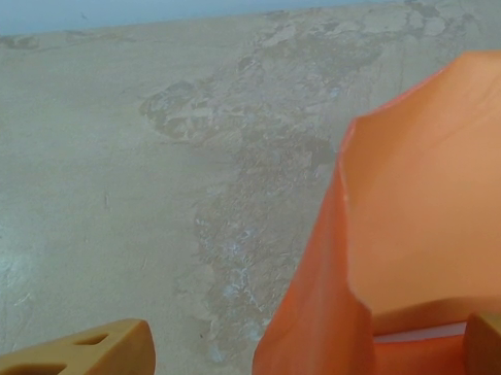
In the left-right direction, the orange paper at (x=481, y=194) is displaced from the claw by 4.0 cm to the right.
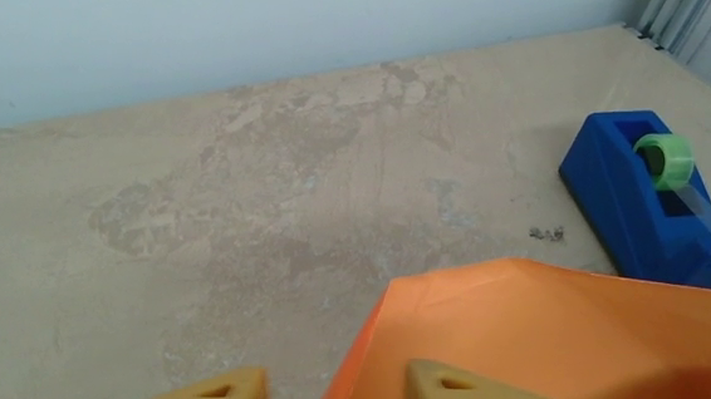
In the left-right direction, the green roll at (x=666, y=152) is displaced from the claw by 23.9 cm to the right.
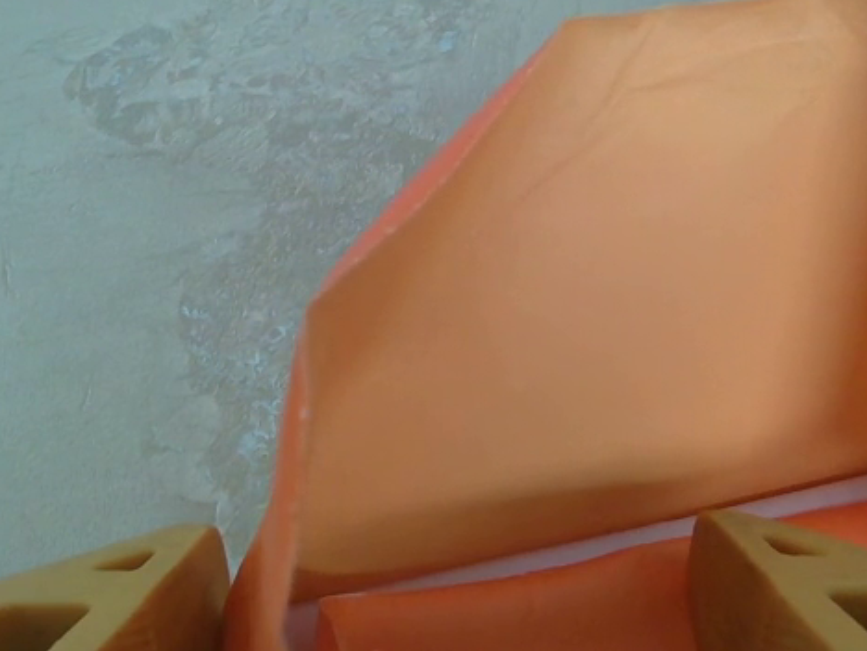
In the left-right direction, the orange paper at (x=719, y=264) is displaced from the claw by 3.1 cm to the right.
